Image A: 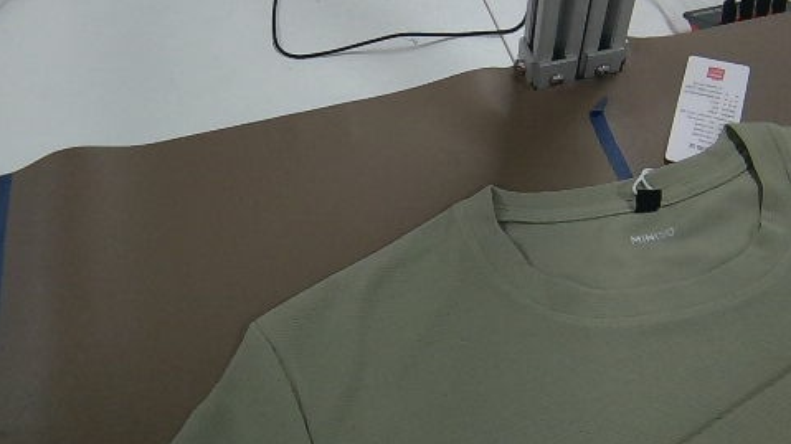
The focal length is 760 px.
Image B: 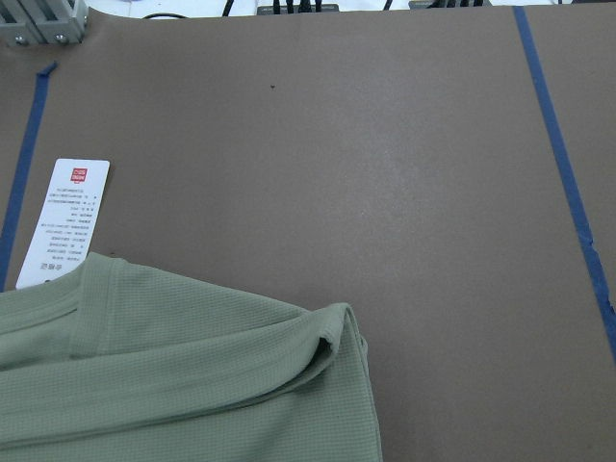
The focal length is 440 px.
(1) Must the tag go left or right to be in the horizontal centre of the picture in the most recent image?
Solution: right
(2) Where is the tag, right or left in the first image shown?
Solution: right
